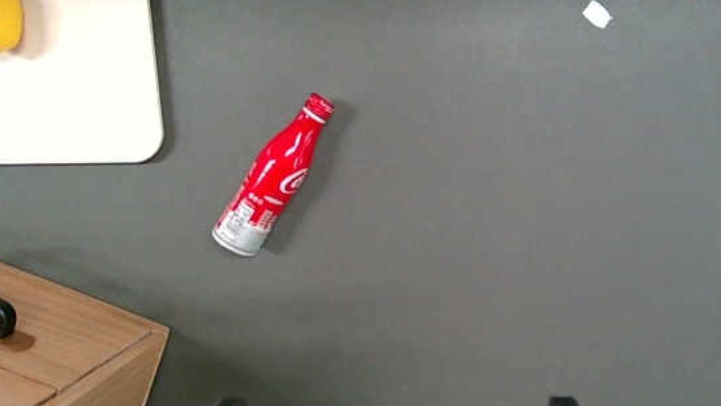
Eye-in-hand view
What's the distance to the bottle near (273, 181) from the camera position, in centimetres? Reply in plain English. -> Seen from the camera, the bottle near (273, 181) lies at a depth of 52.5 cm.
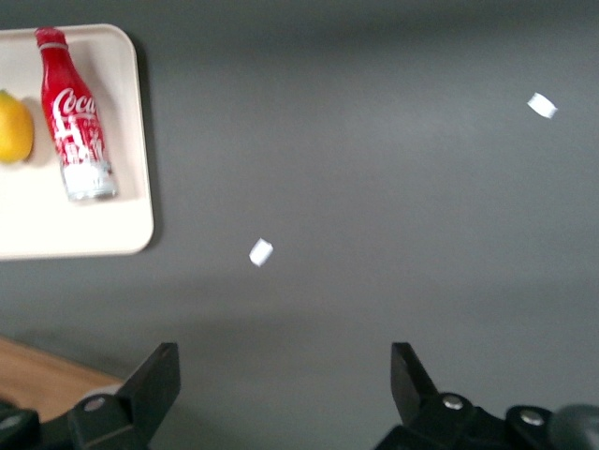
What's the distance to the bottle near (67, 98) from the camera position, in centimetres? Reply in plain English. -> Seen from the camera, the bottle near (67, 98) lies at a depth of 40.1 cm.
